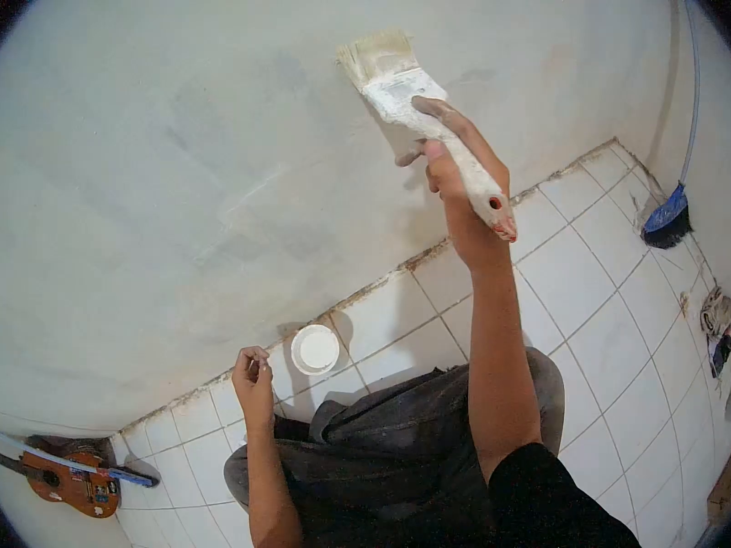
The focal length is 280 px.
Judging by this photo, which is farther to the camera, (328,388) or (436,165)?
(328,388)

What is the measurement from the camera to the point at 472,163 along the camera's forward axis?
0.608ft

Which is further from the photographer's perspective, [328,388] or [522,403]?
[328,388]

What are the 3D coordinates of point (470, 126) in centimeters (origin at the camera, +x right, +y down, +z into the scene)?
(8.0, -11.2, 18.1)

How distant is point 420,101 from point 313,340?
417mm

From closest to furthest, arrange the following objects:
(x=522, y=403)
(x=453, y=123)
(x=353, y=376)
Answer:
(x=453, y=123) < (x=522, y=403) < (x=353, y=376)

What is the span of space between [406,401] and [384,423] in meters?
0.053

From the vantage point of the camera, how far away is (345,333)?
23.40 inches

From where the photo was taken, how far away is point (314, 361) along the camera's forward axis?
1.595 feet

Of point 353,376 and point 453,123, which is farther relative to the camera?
point 353,376

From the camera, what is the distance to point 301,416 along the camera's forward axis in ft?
1.783

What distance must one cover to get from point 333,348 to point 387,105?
394 millimetres

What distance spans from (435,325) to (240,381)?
38.1 centimetres

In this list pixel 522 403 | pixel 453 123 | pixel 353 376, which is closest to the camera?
pixel 453 123

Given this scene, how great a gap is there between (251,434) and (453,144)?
17.96 inches

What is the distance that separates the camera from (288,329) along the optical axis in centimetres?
59.7

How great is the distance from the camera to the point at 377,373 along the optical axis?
1.785 feet

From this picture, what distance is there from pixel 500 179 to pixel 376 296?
439 mm

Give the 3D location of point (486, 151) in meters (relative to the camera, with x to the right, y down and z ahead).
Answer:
(0.094, -0.095, 0.188)

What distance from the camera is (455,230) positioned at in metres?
0.214

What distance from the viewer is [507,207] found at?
18.2 centimetres

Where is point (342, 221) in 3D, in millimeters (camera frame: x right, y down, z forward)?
(-34, -77, 408)

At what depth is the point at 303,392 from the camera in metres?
0.569
